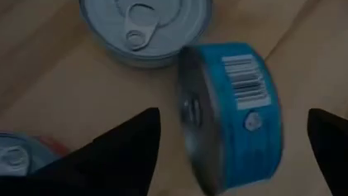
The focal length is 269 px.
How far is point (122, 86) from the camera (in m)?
0.19
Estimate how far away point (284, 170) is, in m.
0.21
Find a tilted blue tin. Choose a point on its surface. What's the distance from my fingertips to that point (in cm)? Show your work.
Where the fingertips would meet: pixel (238, 122), depth ≈ 11.0 cm
Tilted blue tin: pixel (231, 118), depth ≈ 11.8 cm
Forward = object depth - fingertip depth = 11.8 - 11.0 = 0.8 cm
Right of the fingertips ≈ -0.2 cm
Down from the fingertips ≈ 0.0 cm
Total distance = sqrt(forward^2 + right^2 + down^2) = sqrt(0.8^2 + (-0.2)^2 + 0.0^2) = 0.8 cm
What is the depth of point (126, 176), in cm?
7.8
